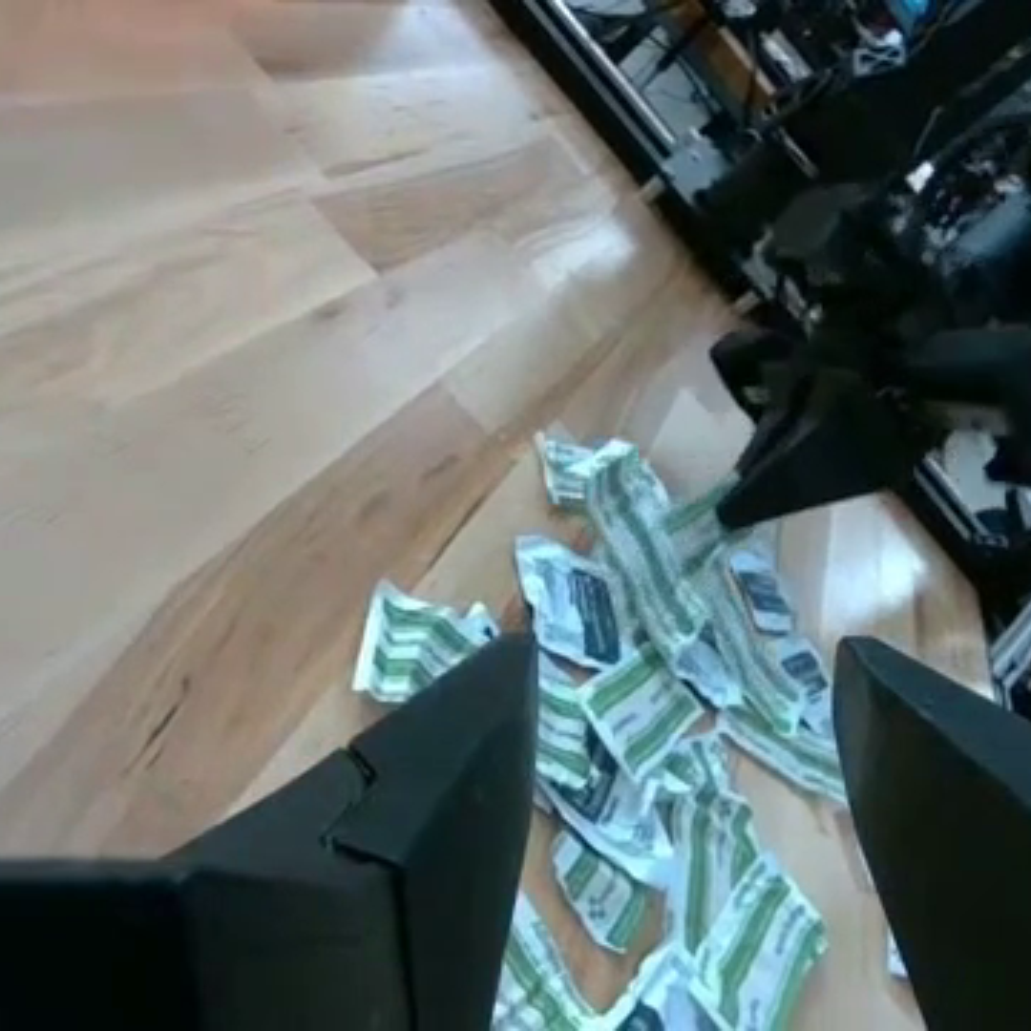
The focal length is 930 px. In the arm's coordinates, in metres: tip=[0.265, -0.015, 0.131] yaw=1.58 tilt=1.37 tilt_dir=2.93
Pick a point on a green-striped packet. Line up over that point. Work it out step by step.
Green-striped packet: pixel (602, 892)
Where the gripper would land: (127, 1024)
Gap right in the picture ≈ 0.112 m
Gap up in the picture ≈ 0.071 m
Picture right, in the arm's axes = (cos(yaw), sin(yaw)) = (cos(1.58), sin(1.58)) = (-0.009, 1.000)
Picture up, in the arm's axes = (-sin(yaw), cos(yaw)) = (-1.000, -0.009)
Move = gap right × picture right + gap up × picture up = 0.112 × (-0.009, 1.000) + 0.071 × (-1.000, -0.009) = (-0.072, 0.111) m
New position = tip + move = (0.265, -0.015) + (-0.072, 0.111) = (0.193, 0.096) m
Distance to move = √((-0.072)² + 0.111²) = 0.132 m
Lined up before moving (within 0.02 m)? 0.132 ≥ 0.02, so no
